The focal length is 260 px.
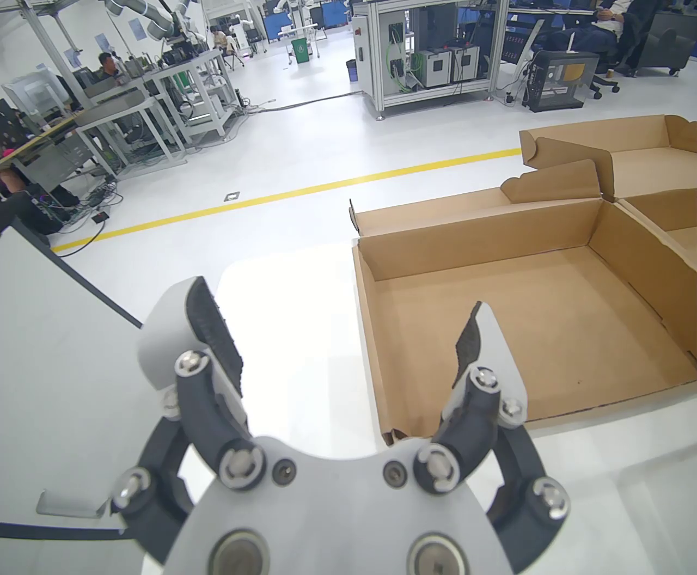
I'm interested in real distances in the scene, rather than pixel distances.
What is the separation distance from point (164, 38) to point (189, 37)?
283mm

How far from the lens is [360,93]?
3.34m

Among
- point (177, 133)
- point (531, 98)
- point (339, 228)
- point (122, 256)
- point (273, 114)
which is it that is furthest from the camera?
point (273, 114)

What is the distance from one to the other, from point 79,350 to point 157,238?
199.4 cm

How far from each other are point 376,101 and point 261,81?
10.763 ft

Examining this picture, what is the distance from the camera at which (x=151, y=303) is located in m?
1.56

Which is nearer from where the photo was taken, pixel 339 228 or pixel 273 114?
pixel 339 228

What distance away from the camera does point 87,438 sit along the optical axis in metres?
0.36

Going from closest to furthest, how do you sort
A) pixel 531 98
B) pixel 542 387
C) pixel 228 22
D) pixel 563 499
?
pixel 563 499 < pixel 542 387 < pixel 531 98 < pixel 228 22

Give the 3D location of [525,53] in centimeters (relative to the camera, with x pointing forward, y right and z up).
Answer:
(217.9, 170.5, 219.4)

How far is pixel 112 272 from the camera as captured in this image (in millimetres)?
1850

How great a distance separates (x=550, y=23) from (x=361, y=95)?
81.19 inches

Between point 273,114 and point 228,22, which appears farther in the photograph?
point 228,22

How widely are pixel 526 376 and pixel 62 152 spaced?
175.04 inches

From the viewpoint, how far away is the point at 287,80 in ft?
14.45

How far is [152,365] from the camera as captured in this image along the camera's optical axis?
0.09 m

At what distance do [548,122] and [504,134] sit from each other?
44.7 cm

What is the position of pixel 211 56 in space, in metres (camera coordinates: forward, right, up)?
(2.917, -1.534, 2.797)

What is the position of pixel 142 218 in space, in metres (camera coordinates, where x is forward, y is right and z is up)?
(2.305, -1.801, 0.669)

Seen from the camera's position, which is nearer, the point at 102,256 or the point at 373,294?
the point at 373,294

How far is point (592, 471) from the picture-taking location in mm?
192

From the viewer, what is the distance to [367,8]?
2.07 m

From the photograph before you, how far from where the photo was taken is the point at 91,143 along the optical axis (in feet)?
9.00
